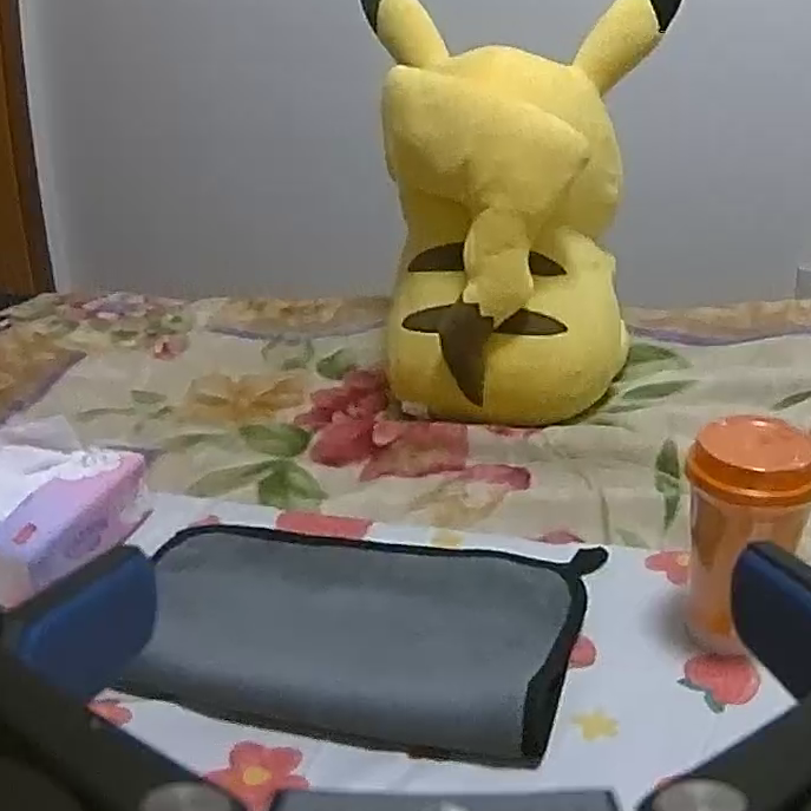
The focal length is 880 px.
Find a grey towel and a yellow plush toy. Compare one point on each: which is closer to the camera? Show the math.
Grey towel: pixel (427, 651), depth ~ 49.9 cm
Yellow plush toy: pixel (499, 138), depth ~ 75.3 cm
Depths: 49.9 < 75.3
Answer: grey towel
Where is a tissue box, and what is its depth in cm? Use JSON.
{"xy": [66, 522], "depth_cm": 56.2}
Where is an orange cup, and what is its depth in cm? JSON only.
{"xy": [754, 475], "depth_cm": 45.1}
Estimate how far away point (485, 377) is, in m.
0.81
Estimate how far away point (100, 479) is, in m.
0.62
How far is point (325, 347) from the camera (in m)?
1.07
